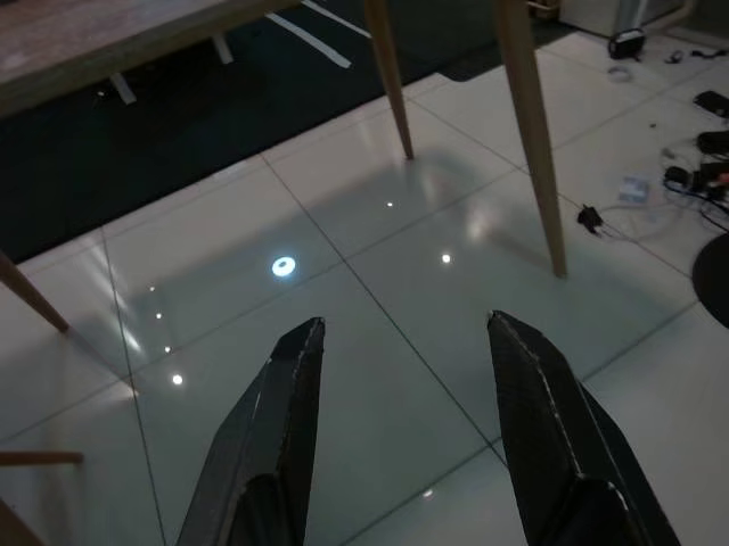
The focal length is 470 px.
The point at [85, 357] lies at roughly 107.1 centimetres from the camera.
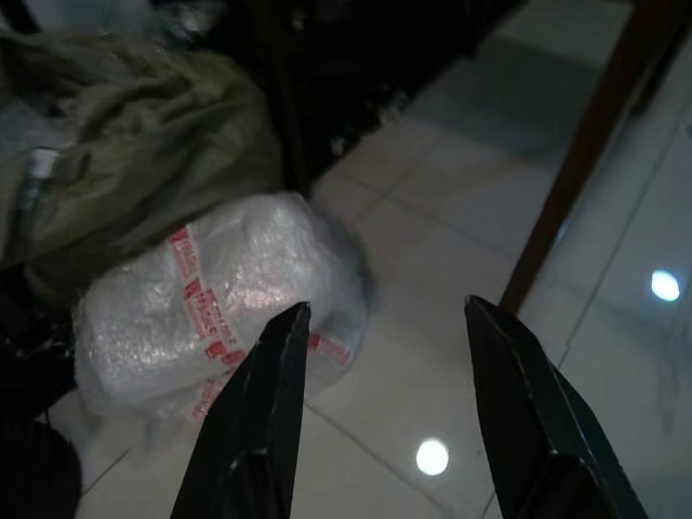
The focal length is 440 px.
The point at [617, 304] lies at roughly 96.3 centimetres from the camera.
